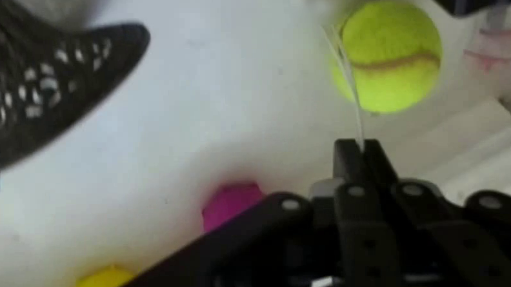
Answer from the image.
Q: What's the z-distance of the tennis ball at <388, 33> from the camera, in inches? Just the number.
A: 10.3
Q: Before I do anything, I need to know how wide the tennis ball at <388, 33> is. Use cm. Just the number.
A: 5.3
